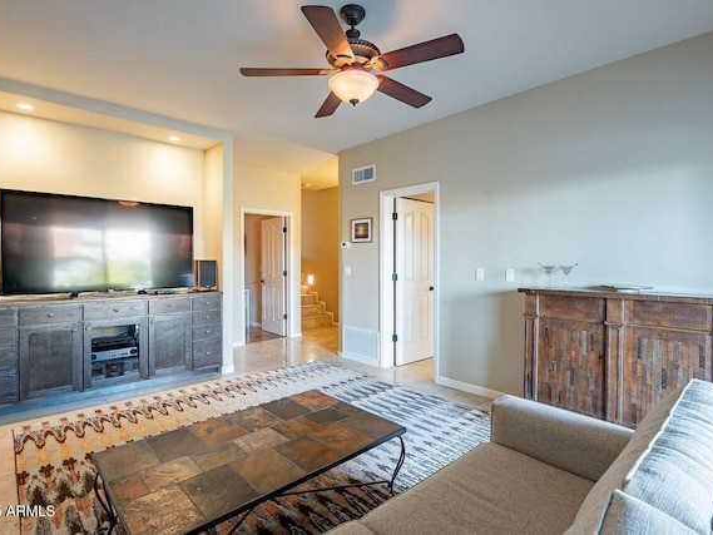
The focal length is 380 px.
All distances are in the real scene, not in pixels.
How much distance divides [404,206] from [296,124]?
1616mm

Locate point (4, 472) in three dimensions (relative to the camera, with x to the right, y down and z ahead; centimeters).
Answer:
(-214, 125, 236)

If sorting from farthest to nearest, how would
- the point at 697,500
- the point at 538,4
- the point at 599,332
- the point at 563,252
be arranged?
the point at 563,252
the point at 599,332
the point at 538,4
the point at 697,500

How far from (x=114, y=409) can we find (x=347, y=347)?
269 centimetres

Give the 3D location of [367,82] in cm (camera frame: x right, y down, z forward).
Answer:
(7, -110, 224)

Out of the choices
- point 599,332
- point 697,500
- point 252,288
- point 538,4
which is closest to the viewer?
point 697,500

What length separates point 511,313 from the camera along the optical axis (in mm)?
3432

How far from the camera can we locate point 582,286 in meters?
2.99

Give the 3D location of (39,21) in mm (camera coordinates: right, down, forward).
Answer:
(-2024, -1572, 2467)

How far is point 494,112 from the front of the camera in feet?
11.7

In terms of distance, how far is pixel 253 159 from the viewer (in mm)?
5716

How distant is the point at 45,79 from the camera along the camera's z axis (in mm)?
3227

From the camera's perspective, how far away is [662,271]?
104 inches

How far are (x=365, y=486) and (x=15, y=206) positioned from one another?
3.89 meters

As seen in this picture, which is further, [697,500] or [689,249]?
[689,249]

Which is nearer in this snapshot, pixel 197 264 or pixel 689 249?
pixel 689 249

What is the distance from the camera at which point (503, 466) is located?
1527mm

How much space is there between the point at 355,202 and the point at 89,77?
2951 mm

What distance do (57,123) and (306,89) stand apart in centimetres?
262

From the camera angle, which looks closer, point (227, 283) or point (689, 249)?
point (689, 249)

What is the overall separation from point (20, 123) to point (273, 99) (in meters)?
2.45

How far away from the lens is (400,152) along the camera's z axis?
175 inches

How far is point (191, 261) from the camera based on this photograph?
4529mm
